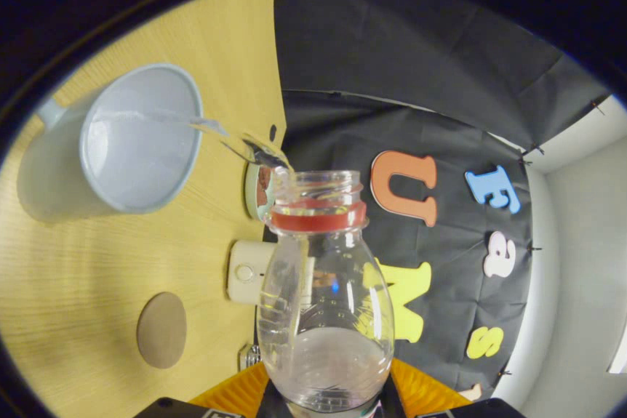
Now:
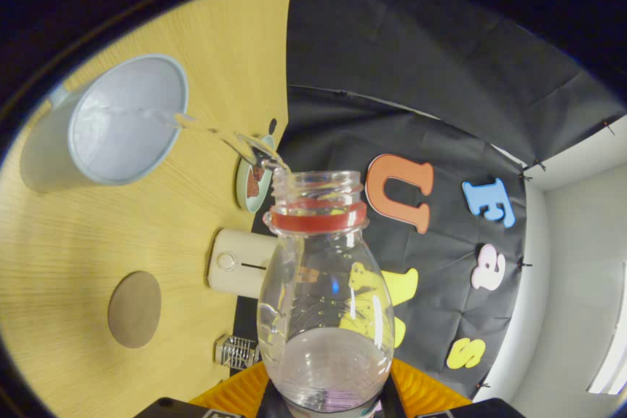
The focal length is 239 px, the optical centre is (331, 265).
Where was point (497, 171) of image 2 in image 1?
[498, 158]
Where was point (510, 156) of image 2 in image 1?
[508, 142]
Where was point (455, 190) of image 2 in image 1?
[459, 181]
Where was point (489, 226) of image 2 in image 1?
[495, 213]
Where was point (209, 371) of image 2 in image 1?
hidden
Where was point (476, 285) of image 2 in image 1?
[489, 273]
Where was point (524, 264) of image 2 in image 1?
[534, 248]
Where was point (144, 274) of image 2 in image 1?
[167, 295]
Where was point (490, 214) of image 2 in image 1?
[495, 202]
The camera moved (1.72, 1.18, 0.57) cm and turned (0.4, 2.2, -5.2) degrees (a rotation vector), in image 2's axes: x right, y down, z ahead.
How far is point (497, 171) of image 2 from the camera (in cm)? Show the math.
Same point in image 1: (498, 158)
Lens distortion: too large to triangulate
Estimated depth: about 106.1 cm
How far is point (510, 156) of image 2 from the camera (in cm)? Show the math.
Same point in image 1: (508, 142)
Lens distortion: too large to triangulate
Estimated depth: about 106.3 cm
